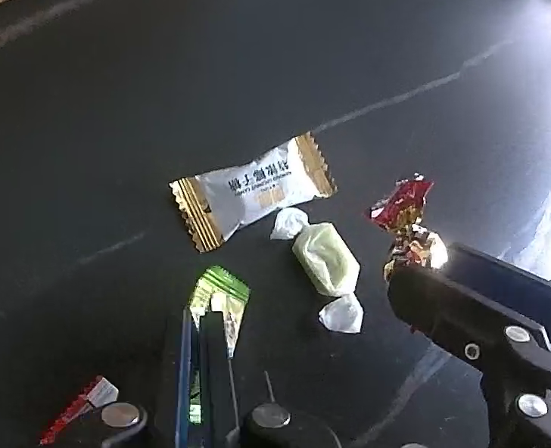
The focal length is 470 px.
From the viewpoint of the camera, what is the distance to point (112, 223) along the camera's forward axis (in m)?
0.154

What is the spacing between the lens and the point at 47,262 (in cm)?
14.3

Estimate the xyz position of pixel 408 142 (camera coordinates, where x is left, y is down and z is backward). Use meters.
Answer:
(-0.063, -0.037, -0.208)

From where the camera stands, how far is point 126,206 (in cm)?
15.7

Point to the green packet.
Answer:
(216,299)

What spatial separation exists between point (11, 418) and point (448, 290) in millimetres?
142

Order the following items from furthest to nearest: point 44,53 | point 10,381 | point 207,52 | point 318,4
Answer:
point 318,4 → point 207,52 → point 44,53 → point 10,381

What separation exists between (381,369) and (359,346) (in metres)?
0.014

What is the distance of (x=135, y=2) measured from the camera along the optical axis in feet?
0.594

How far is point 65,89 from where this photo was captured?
160mm

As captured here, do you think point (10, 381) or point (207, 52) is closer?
point (10, 381)

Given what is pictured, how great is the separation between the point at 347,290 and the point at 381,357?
32 mm

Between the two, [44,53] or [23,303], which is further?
[44,53]

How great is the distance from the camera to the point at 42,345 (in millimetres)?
135

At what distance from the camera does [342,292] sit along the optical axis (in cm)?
16.9

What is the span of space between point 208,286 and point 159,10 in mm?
121

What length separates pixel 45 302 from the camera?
0.139 metres

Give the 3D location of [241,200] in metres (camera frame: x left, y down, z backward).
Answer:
(0.012, -0.008, -0.162)
